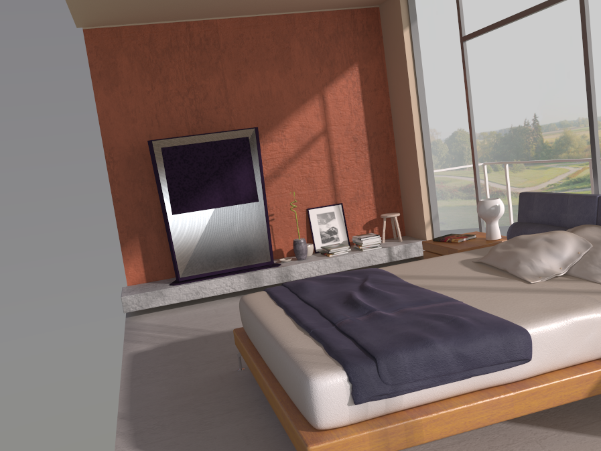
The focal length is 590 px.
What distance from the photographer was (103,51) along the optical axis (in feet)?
21.4

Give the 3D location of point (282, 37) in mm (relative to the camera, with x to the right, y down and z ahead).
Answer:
(-214, -2221, 7034)

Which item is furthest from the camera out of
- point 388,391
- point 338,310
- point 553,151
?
point 553,151

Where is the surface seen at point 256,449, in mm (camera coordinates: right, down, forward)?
(-231, 1175, 3112)

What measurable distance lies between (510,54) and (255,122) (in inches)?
701

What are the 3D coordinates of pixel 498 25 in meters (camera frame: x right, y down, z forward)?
(1.78, -1.80, 5.34)

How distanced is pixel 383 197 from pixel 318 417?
206 inches

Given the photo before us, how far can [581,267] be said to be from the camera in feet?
11.3

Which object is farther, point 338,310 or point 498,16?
point 498,16

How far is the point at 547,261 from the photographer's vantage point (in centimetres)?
357

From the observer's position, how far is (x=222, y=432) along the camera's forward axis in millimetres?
3367

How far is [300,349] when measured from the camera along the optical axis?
2.86m

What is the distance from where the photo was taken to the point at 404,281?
390cm

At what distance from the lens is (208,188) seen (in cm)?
652

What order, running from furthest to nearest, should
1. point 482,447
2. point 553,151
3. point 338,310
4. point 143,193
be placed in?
point 553,151, point 143,193, point 338,310, point 482,447

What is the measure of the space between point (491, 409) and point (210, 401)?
1.88 meters

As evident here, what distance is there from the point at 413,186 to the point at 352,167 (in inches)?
31.4

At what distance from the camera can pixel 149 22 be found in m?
6.62

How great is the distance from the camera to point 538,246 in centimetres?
368

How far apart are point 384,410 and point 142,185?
15.9 ft

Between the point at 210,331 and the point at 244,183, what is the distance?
1.86m

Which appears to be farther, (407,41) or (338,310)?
(407,41)

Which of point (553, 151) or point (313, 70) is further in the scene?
point (553, 151)
